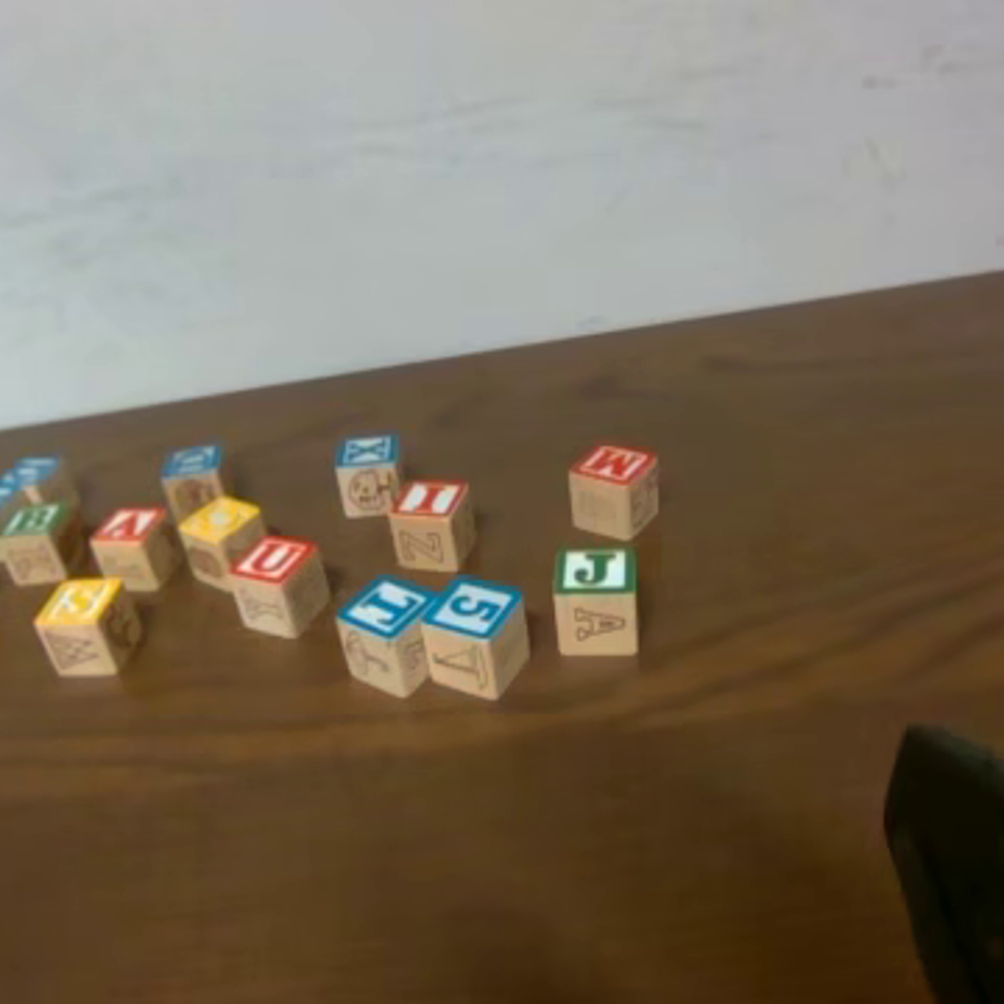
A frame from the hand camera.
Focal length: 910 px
Operator: Planning a pinch grasp on the butterfly cube at 380,614: how wide is it?
Robot: roughly 1.3 in
Operator: Camera distance of the butterfly cube at 380,614?
Robot: Looks like 13.5 in.
Operator: Would the yellow-faced cube at 90,628 make it through a 0.7 in-wide passage? Write 1 for yes and 0 for no.
Robot: 0
